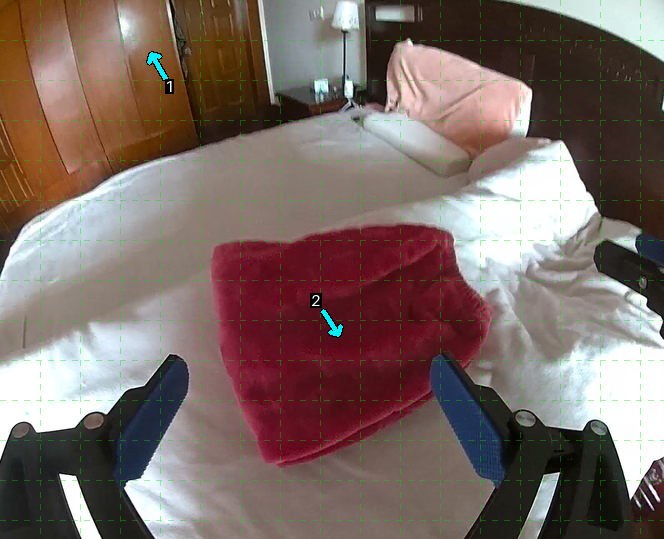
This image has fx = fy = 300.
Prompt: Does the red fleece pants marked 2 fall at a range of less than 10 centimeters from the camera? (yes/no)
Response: No.

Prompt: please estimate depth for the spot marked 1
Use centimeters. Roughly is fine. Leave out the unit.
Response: 148

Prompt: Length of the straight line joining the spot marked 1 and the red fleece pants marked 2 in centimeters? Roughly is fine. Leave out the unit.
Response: 241

